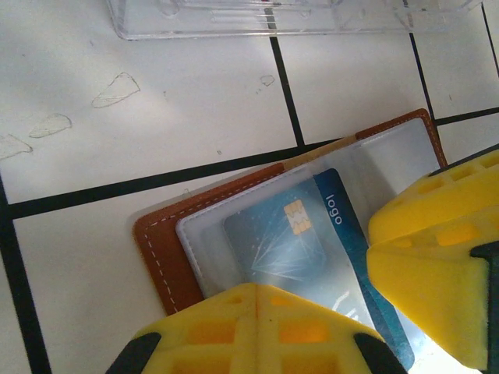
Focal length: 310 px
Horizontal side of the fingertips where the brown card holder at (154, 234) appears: left
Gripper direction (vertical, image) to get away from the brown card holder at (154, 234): down.
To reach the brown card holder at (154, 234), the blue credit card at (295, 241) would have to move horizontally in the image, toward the left.
